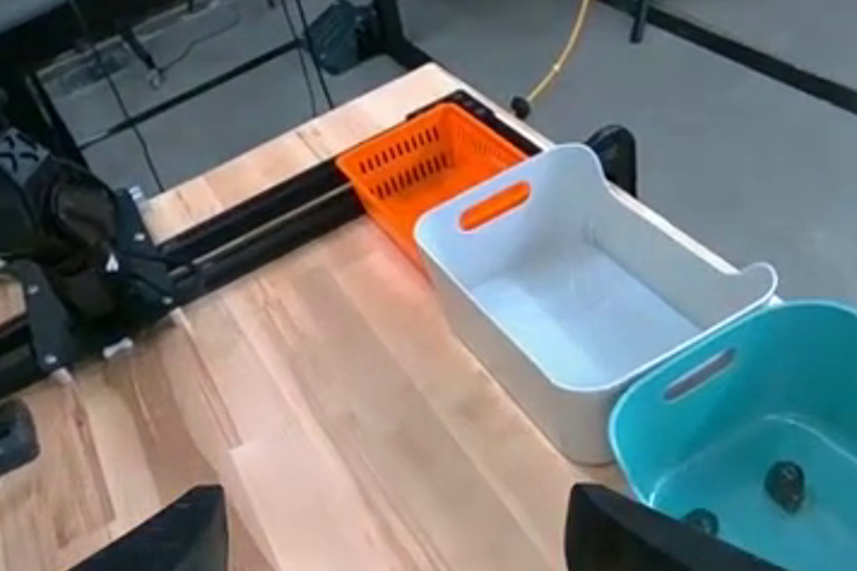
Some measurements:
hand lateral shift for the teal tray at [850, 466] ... 26.5 cm to the right
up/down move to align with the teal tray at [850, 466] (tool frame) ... 13.2 cm down
